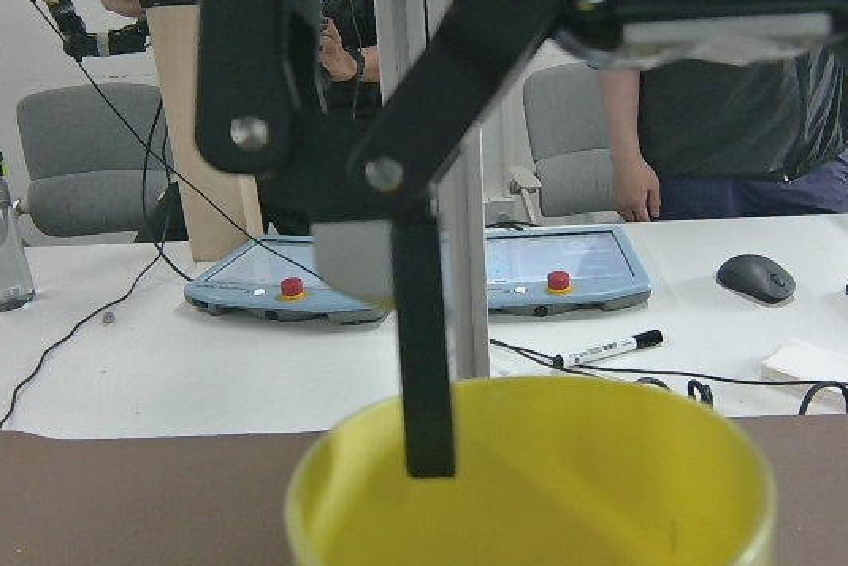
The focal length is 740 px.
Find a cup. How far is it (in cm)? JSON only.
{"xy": [533, 497], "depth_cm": 14.5}
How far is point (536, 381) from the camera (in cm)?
14.3
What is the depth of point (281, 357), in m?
0.891
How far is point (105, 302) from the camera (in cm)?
105.8
